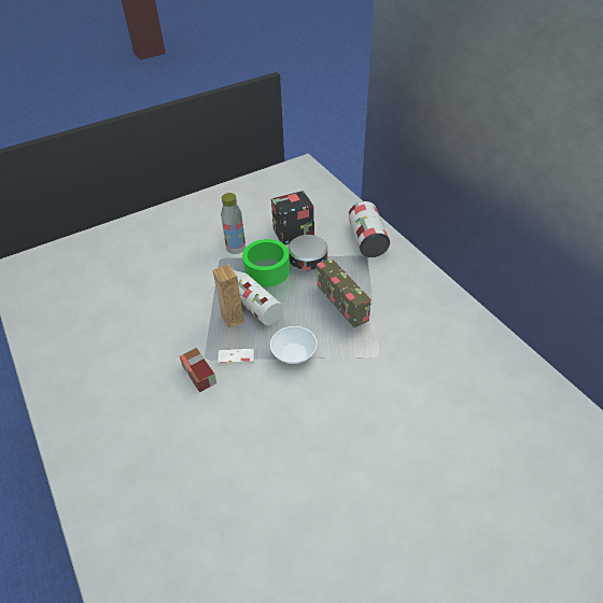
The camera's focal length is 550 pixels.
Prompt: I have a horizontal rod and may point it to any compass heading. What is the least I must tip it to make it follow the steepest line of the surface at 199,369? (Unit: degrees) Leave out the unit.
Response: 0

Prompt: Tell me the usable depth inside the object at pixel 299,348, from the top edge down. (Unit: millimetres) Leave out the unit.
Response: 26

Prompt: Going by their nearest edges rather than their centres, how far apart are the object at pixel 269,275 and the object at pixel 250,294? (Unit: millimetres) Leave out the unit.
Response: 9

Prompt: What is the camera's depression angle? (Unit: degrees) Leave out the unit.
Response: 46

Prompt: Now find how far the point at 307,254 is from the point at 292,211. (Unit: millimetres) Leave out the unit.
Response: 100

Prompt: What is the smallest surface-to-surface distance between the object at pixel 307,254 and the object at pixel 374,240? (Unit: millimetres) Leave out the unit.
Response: 65

